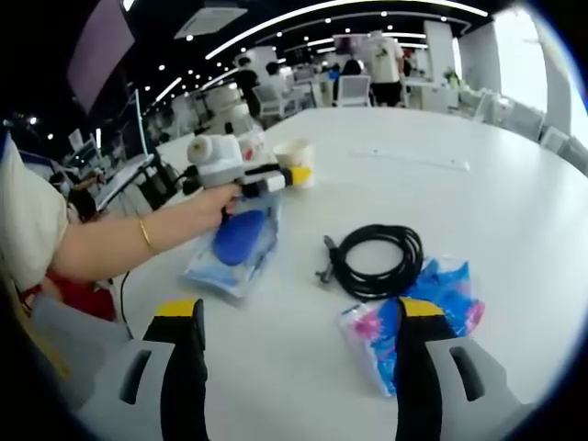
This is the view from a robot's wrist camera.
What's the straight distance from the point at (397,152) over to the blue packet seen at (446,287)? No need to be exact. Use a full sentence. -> The 3D distance between the point at (397,152) and the blue packet seen at (446,287) comes to 36 cm.
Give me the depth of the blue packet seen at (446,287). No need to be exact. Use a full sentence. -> From the viewpoint of this photo, the blue packet seen at (446,287) is 13 cm away.
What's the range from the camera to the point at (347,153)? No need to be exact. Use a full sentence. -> The image puts the point at (347,153) at a depth of 44 cm.
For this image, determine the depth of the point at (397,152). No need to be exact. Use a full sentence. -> From the viewpoint of this photo, the point at (397,152) is 40 cm away.
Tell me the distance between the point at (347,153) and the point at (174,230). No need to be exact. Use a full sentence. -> The point at (347,153) and the point at (174,230) sit about 40 cm from each other.
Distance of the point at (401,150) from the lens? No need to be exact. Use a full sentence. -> The camera is separated from the point at (401,150) by 41 cm.
